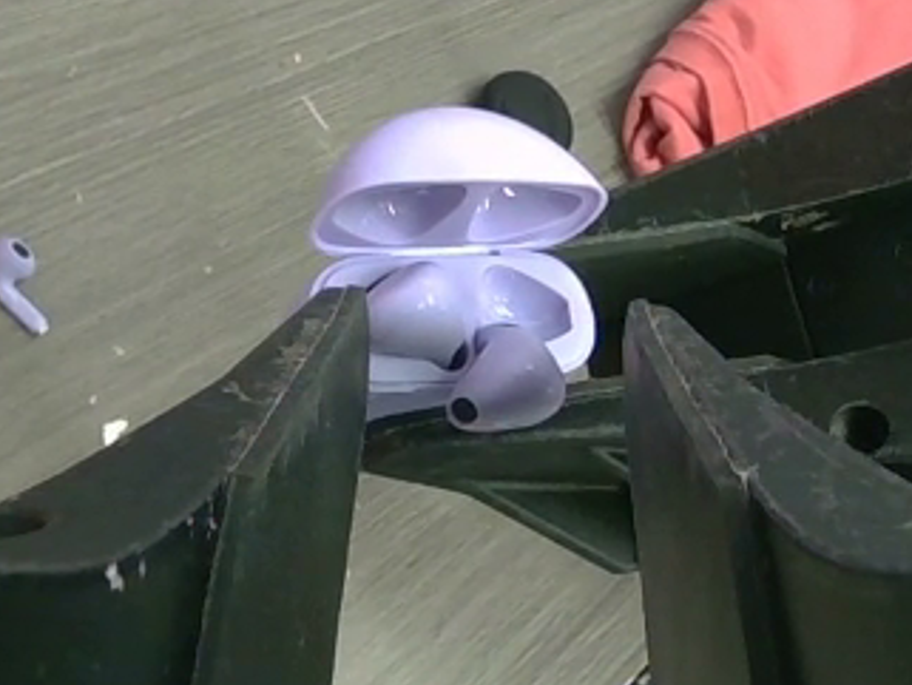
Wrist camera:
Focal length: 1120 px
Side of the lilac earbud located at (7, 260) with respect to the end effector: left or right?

left

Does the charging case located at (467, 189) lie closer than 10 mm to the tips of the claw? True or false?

false

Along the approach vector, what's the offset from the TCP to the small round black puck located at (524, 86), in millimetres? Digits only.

278

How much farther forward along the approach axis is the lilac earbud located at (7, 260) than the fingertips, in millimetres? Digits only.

125

